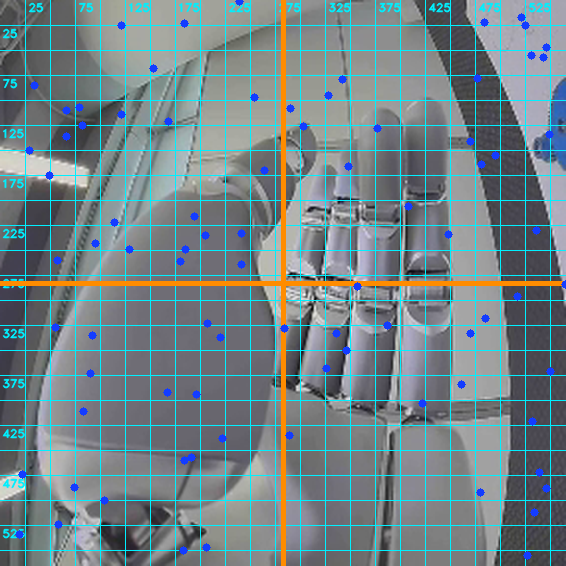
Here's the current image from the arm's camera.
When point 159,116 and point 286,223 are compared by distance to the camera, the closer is point 286,223.
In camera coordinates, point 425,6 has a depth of 42.4 cm.
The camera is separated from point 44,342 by 105.1 cm.
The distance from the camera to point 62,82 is 106.0 cm.
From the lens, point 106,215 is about 138.7 cm away.
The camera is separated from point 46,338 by 106.1 cm.
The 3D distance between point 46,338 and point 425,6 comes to 183.1 cm.
